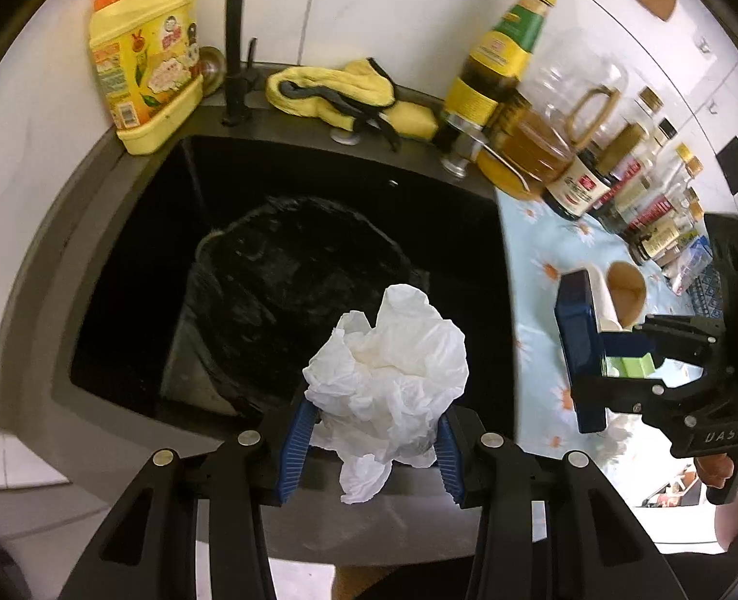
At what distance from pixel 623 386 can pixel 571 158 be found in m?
0.309

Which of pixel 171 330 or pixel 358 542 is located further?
pixel 171 330

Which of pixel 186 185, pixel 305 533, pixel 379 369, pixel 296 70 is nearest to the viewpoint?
pixel 379 369

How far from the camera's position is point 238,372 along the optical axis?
0.848 feet

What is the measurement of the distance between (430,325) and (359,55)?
38.3 cm

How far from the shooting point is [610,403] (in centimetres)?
10.4

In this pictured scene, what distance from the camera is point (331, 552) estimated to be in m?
0.156

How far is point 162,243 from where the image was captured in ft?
0.957

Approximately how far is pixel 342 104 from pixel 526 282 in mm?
291

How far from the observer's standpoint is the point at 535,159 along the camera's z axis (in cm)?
28.9

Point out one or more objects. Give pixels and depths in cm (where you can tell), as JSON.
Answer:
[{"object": "bin", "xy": [295, 295], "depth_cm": 40.5}, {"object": "sink", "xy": [101, 256]}]

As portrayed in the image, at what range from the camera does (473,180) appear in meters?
0.339

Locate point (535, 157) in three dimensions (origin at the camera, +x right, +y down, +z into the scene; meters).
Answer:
(0.198, -0.172, 0.287)

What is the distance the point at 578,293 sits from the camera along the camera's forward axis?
0.121 meters

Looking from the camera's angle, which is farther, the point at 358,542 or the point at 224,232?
the point at 224,232

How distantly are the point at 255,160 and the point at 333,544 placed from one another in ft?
1.274

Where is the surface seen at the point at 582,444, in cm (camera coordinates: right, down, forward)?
(23.0, 15.4, 23.3)

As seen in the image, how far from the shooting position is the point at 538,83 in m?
0.239
